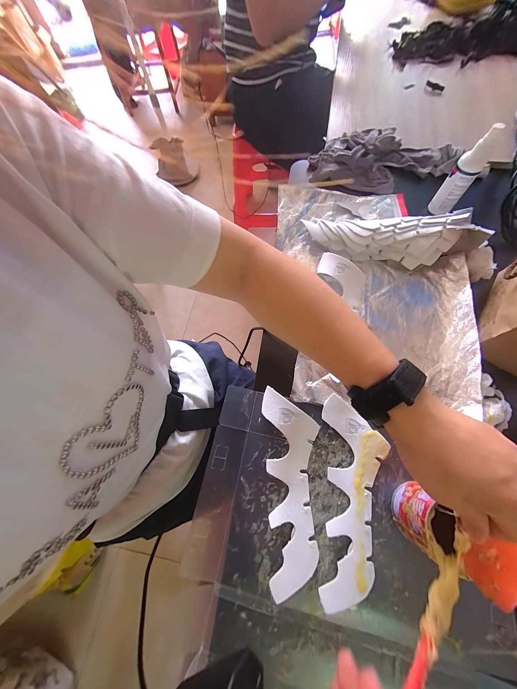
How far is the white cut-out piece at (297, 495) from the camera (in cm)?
28.5
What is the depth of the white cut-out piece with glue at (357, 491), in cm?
28.2
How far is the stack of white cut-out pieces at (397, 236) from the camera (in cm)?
39.3
